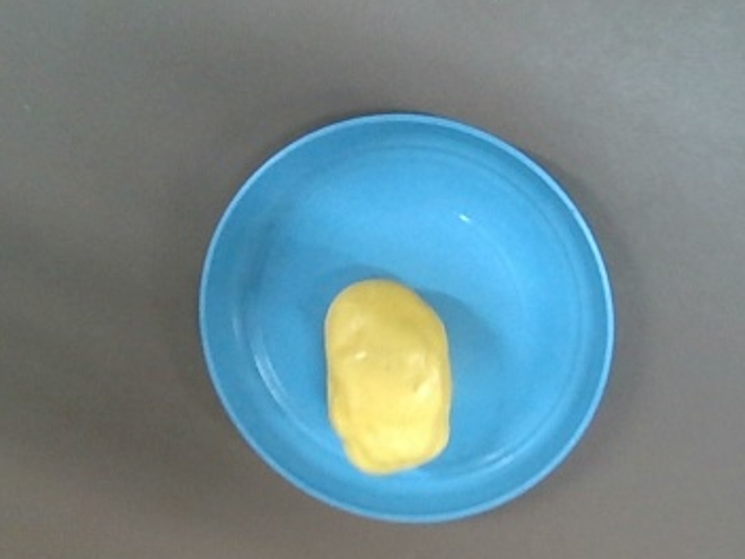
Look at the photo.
Q: length the potato please
A. 9 millimetres B. 42 millimetres C. 19 millimetres D. 90 millimetres
A: D
Q: What gripper opening do I need for the potato?
A. 58 millimetres B. 30 millimetres
A: A
